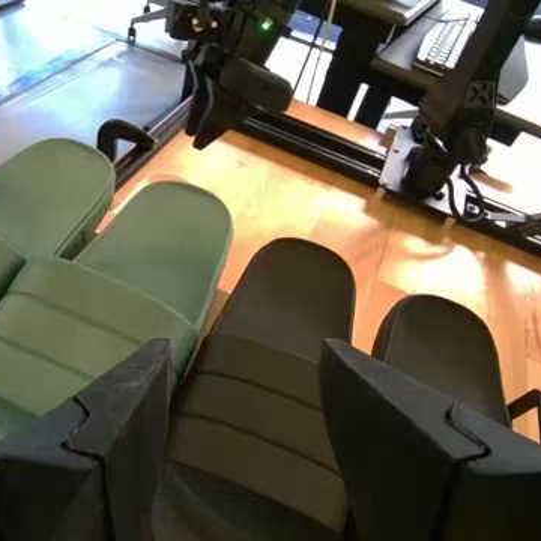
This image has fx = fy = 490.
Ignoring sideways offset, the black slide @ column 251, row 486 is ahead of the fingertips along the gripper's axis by 0.06 metres.
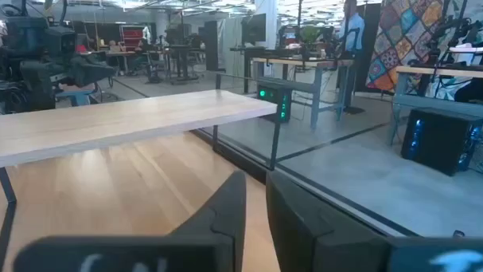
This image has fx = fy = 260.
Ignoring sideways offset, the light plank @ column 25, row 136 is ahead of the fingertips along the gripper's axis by 0.19 metres.
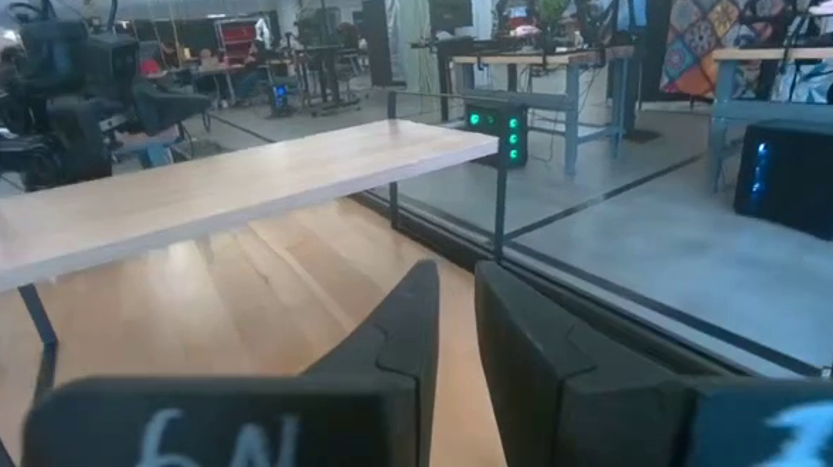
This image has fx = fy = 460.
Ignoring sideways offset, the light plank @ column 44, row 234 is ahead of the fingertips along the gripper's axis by 0.18 metres.
